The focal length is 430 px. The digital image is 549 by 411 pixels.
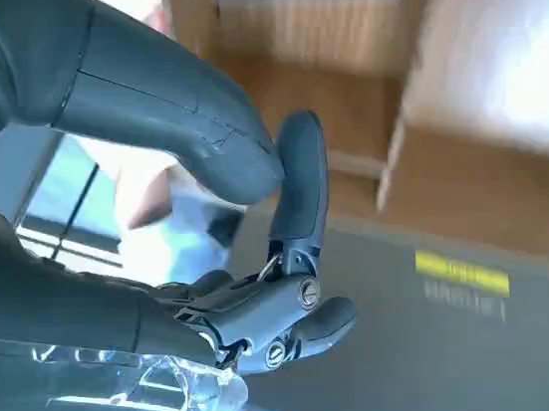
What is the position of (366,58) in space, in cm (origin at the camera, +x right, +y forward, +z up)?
(4.5, 21.2, 7.3)

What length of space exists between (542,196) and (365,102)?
0.333 ft

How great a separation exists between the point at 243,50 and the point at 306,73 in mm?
36

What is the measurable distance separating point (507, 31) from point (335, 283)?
8.00 inches

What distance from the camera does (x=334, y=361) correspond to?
0.290 m

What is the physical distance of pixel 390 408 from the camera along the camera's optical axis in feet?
0.897

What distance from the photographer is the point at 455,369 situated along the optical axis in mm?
292

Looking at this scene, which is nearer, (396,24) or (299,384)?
(396,24)

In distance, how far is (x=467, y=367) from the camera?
0.963 feet

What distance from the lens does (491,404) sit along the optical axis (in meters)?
0.279

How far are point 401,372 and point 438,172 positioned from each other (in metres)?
0.144

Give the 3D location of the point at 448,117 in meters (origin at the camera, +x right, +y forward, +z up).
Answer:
(0.092, 0.228, 0.046)

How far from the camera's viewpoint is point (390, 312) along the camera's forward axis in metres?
0.316

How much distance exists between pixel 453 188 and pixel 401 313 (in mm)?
131

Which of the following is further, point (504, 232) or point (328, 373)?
point (328, 373)

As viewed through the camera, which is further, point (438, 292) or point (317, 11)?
point (438, 292)

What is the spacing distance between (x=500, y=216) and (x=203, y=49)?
0.553ft

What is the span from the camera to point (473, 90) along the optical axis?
21.2 centimetres

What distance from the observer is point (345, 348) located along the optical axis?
296mm

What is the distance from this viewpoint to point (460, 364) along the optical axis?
295 millimetres

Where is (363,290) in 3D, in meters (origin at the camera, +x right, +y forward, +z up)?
(0.067, 0.327, -0.064)
